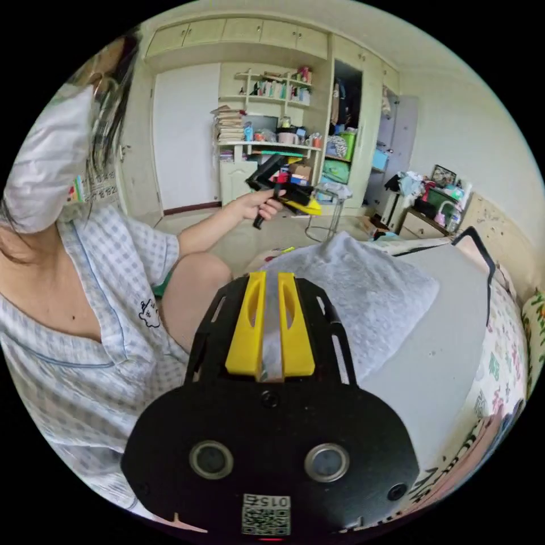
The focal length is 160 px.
The depth of the surface at 174,187 is 2.03 m.
The camera sees the surface at 173,172 at a depth of 1.88 m.
From the viewpoint of this photo, the surface at 159,175 is 1.83 m away.
Between the surface at 234,171 and the surface at 302,172, the one lying at greater depth is the surface at 302,172.
In this image, the depth of the surface at 342,167 is roughly 1.93 m.
The scene depth at the surface at 356,163 is 1.83 m.
